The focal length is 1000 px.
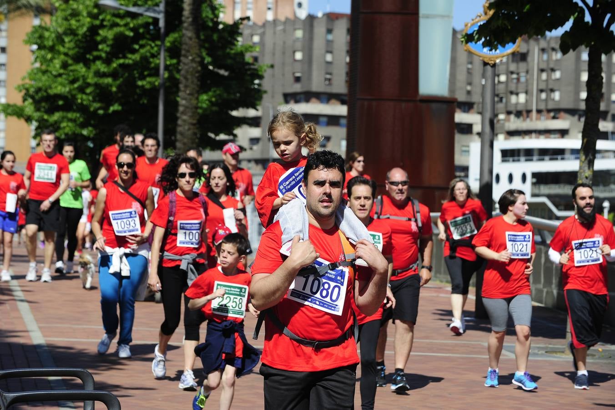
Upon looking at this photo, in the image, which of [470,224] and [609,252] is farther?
[470,224]

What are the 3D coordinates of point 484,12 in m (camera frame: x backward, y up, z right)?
(-14.16, 2.71, 2.49)

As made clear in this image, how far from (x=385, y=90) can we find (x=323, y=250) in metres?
14.6

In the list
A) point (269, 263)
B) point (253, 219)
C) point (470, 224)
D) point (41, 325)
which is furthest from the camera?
point (253, 219)

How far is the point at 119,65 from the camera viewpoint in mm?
42281

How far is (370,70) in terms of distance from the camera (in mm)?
18797

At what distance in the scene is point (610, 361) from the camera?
35.7 ft

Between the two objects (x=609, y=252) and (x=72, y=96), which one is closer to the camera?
(x=609, y=252)

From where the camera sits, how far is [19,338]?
10234 millimetres

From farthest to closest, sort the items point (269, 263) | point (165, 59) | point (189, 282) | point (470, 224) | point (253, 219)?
1. point (165, 59)
2. point (253, 219)
3. point (470, 224)
4. point (189, 282)
5. point (269, 263)

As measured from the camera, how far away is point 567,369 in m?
10.4

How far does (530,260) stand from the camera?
30.8 feet

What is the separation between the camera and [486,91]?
48.1 feet

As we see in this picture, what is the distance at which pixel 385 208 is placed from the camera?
9156mm

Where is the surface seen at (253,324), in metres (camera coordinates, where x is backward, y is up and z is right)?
(-12.35, -1.47, -0.67)

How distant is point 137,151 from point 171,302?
5029mm

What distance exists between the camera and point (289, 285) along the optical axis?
4230 millimetres

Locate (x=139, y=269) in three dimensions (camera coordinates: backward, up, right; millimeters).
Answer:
(-9742, -625, -1632)

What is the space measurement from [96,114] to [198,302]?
3775cm

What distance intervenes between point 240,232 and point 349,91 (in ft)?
26.8

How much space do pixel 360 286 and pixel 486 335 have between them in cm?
871

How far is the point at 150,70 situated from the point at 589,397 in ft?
116

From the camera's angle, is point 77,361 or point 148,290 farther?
point 148,290
